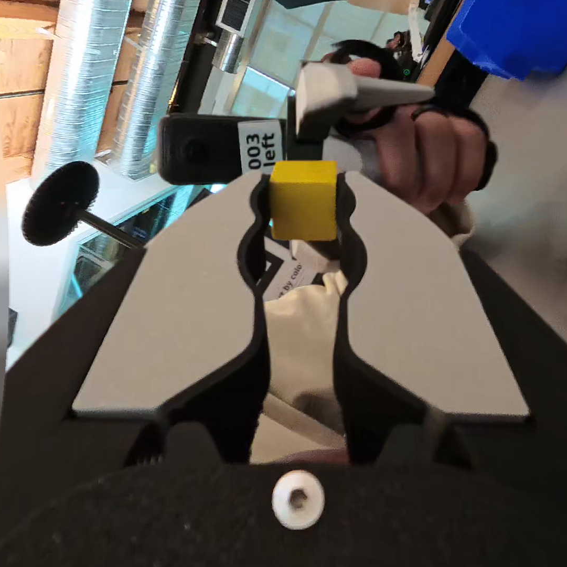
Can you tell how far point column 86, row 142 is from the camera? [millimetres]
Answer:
3246mm
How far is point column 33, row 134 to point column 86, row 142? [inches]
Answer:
27.5in
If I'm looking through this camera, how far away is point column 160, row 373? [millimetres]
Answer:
72mm
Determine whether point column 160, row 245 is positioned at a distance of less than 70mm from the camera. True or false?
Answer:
false
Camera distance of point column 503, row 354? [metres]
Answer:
0.073m
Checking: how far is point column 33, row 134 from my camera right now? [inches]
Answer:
140.0in
